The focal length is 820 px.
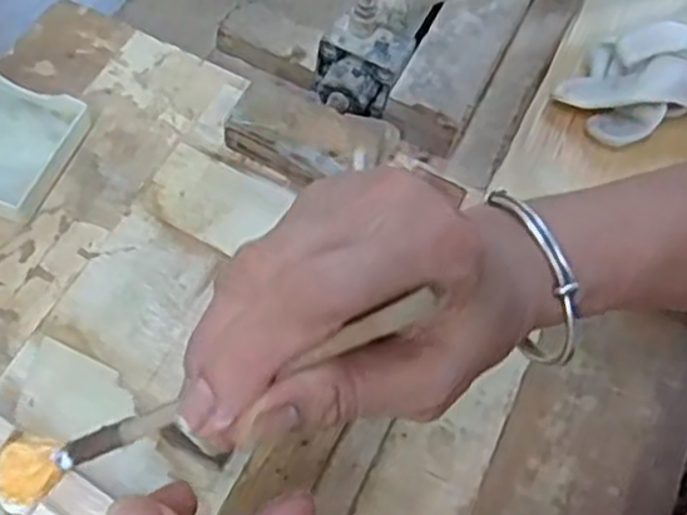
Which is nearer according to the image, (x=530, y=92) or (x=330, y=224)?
(x=330, y=224)

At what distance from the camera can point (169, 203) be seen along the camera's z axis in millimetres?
411

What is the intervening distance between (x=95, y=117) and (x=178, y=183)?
6.4cm

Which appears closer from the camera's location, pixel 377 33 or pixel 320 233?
pixel 320 233

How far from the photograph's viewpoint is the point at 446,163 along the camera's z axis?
0.455 meters

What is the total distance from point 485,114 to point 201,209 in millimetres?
179

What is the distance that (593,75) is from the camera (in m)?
0.490

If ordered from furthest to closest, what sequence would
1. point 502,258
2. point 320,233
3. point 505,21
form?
point 505,21
point 502,258
point 320,233

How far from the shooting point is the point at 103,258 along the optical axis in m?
0.393

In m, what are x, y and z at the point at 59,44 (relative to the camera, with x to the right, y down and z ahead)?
(-0.163, -0.122, 0.452)

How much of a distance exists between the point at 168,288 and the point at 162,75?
13.3 cm

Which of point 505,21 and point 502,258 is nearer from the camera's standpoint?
point 502,258

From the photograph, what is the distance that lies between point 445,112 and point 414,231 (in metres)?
0.233

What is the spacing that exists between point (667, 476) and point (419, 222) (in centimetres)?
26.6

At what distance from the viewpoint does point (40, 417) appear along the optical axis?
357mm

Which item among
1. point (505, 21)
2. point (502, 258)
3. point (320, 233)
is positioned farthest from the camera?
point (505, 21)

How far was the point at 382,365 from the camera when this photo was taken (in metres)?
0.222

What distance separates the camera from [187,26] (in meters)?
0.500

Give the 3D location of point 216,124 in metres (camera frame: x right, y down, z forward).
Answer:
(-0.069, -0.072, 0.432)

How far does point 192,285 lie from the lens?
39.2cm

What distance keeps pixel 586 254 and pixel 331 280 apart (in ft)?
0.395

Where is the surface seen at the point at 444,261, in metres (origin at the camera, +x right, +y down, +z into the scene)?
(0.026, 0.001, 0.214)

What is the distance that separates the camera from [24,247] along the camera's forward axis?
1.297 ft
